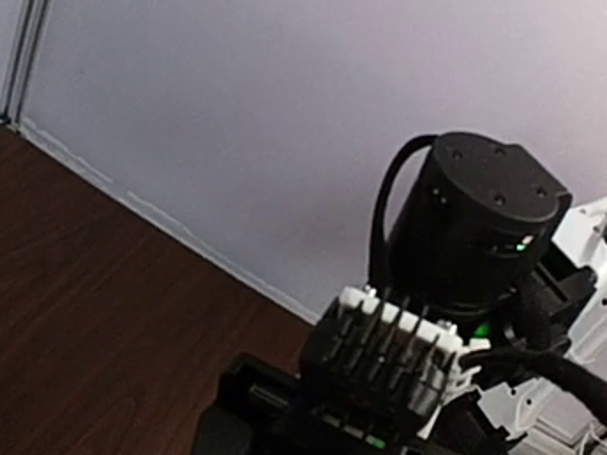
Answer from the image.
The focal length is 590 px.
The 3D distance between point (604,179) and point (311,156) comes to 36.1 cm.
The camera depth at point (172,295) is 70.4 cm.
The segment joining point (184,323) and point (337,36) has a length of 38.0 cm.
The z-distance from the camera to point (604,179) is 63.7 cm.
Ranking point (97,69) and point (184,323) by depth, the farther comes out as point (97,69).
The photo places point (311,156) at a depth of 74.2 cm.
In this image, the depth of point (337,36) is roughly 66.9 cm.
